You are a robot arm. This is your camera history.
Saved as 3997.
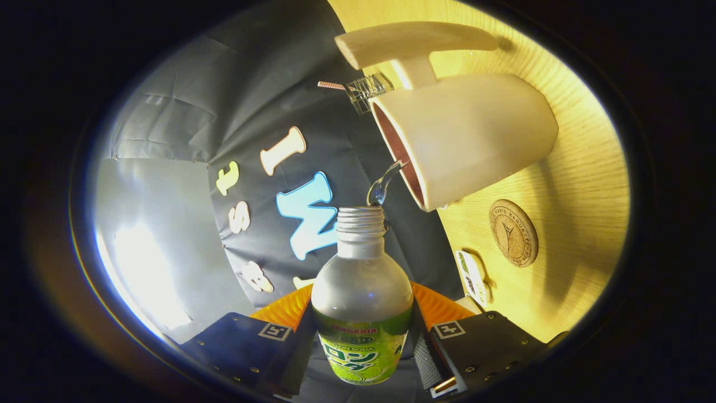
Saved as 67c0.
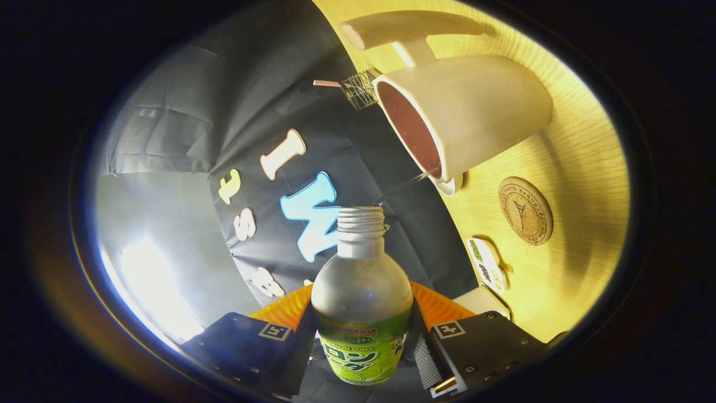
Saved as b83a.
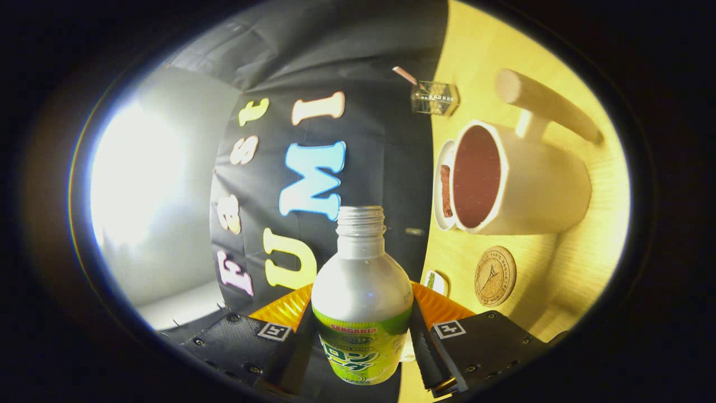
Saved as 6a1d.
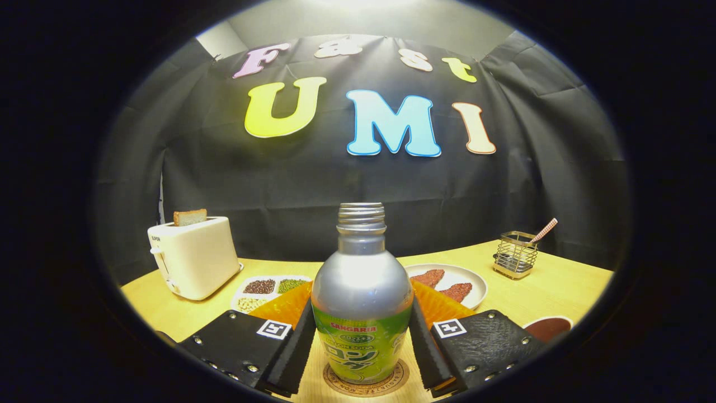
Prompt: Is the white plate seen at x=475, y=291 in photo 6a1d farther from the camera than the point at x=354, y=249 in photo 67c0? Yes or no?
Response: Yes.

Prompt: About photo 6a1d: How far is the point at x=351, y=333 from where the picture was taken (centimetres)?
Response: 8 cm.

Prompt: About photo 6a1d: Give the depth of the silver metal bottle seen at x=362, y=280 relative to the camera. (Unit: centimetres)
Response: 9 cm.

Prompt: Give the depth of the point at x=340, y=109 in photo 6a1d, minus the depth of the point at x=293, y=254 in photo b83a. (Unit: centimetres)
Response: -21 cm.

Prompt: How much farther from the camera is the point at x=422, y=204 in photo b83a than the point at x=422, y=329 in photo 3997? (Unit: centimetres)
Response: 55 cm.

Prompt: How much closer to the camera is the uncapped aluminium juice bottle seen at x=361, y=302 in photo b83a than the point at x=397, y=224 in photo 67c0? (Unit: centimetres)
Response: 55 cm.

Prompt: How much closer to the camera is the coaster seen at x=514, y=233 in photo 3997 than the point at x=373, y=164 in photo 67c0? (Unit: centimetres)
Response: 54 cm.

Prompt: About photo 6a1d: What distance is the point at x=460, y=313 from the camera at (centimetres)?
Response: 8 cm.

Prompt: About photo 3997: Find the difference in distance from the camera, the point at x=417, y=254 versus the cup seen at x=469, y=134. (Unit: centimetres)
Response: 57 cm.

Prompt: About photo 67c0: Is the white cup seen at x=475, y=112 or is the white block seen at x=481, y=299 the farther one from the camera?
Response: The white block.

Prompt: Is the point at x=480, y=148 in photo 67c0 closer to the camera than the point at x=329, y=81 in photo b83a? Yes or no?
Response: Yes.

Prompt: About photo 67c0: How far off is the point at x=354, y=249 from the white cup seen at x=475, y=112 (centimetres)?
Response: 9 cm.

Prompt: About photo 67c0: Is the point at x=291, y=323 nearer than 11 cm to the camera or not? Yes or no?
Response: Yes.

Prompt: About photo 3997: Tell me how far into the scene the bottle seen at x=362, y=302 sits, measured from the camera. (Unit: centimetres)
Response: 8 cm.

